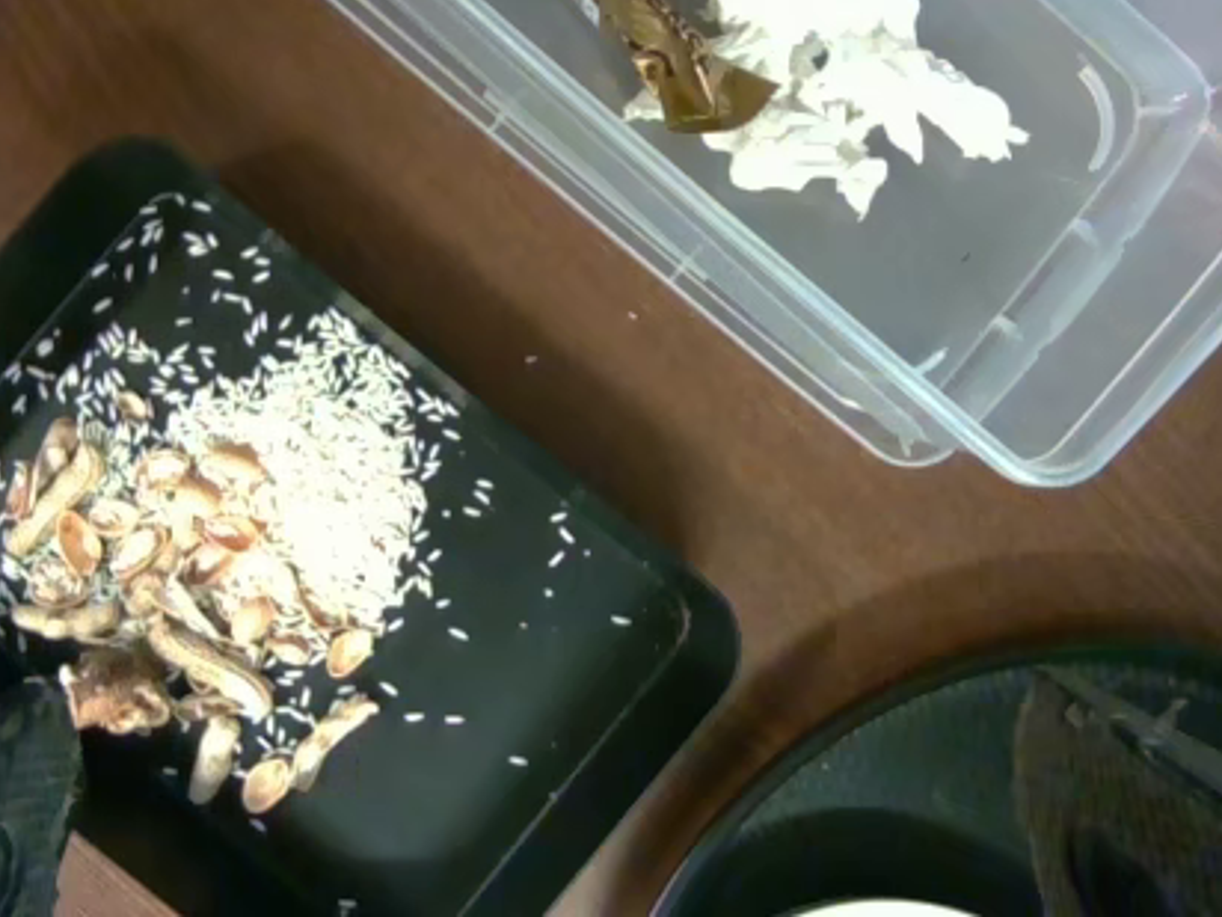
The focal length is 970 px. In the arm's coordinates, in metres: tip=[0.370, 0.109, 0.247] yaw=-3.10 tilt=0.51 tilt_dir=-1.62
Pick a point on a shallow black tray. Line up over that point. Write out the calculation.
Shallow black tray: pixel (437, 829)
Where the gripper would land: (518, 521)
Error right in the picture ≈ -0.028 m
Error up in the picture ≈ -0.111 m
Picture right, in the arm's axes = (cos(yaw), sin(yaw)) = (cos(-3.10), sin(-3.10)) = (-0.999, -0.042)
Picture up, in the arm's axes = (-sin(yaw), cos(yaw)) = (0.042, -0.999)
Move = error right * picture right + error up * picture up = -0.028 * (-0.999, -0.042) + (-0.111) * (0.042, -0.999) = (0.023, 0.112) m
New position = tip + move = (0.370, 0.109) + (0.023, 0.112) = (0.393, 0.221) m
Length of the move = sqrt(0.023^2 + 0.112^2) = 0.114 m
Lined up already (within 0.02 m)? 0.114 >= 0.02, so no
